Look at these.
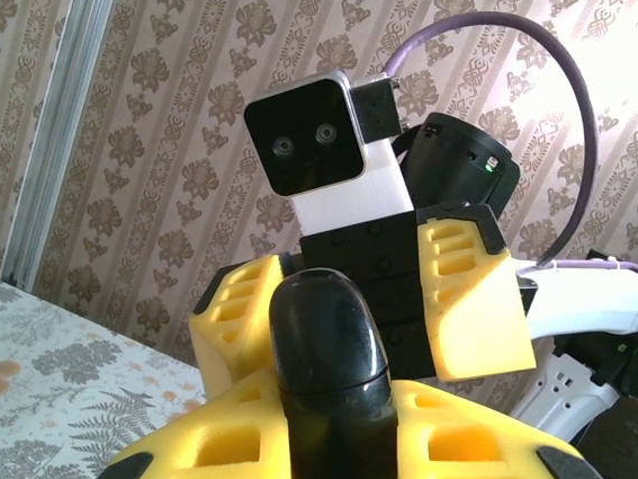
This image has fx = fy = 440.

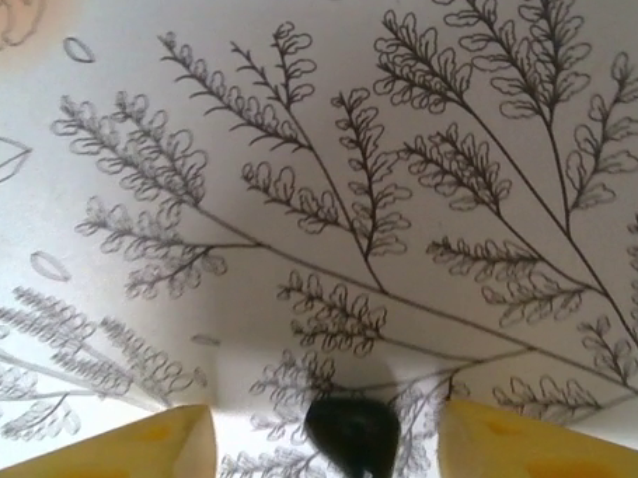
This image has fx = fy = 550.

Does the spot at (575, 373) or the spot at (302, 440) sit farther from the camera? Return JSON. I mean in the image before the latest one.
{"estimate": "spot at (575, 373)"}
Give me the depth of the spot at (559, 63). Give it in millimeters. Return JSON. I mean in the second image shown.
{"estimate_mm": 75}
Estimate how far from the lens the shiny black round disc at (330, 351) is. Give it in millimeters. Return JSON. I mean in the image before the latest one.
{"estimate_mm": 74}
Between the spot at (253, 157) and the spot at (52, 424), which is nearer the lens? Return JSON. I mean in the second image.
{"estimate": "spot at (253, 157)"}
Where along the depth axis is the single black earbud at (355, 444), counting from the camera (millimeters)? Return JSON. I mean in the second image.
{"estimate_mm": 95}
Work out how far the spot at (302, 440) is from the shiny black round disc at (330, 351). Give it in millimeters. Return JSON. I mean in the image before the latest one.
{"estimate_mm": 15}
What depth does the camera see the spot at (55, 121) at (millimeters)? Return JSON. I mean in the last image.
{"estimate_mm": 84}
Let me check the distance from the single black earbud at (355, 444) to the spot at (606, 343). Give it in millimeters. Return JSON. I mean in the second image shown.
{"estimate_mm": 45}
